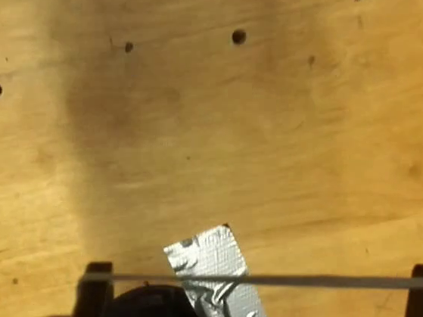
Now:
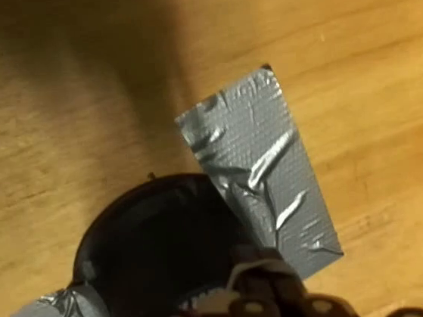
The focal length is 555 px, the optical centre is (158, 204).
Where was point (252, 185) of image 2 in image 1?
[214, 301]
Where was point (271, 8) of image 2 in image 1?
[230, 191]
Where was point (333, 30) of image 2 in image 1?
[272, 209]
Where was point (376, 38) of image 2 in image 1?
[303, 217]
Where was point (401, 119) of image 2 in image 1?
[326, 273]
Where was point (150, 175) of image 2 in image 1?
[146, 282]
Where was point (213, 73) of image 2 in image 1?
[191, 225]
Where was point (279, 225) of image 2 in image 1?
out of view
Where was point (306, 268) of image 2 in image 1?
out of view
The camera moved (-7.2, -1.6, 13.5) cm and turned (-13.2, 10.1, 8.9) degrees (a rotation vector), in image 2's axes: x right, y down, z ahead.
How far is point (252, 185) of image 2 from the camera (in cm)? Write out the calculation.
Same point in image 1: (214, 301)
Lens distortion: small
Without the rotation = (214, 301) rotated by (13.2, -10.1, -8.9) degrees = (120, 170)
Shift in x = 120 − 252 = -132 px
Pixels from centre = 120 − 158 = -38 px
Depth = (focal length × move right − pixels from centre × move ahead) / shift = (555 × (-7.2) − (-38) × 13.5) / (-132) = (-3996 − (-513)) / (-132) = -3483 / (-132) = 26.4 cm
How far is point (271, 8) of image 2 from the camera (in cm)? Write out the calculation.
Same point in image 1: (230, 191)
Lens distortion: small
Without the rotation = (230, 191) rotated by (13.2, -10.1, -8.9) degrees = (119, 57)
Shift in x = 119 − 271 = -152 px
Pixels from centre = 119 − 158 = -39 px
Depth = (focal length × move right − pixels from centre × move ahead) / shift = (555 × (-7.2) − (-39) × 13.5) / (-152) = (-3996 − (-526.5)) / (-152) = -3469.5 / (-152) = 22.8 cm
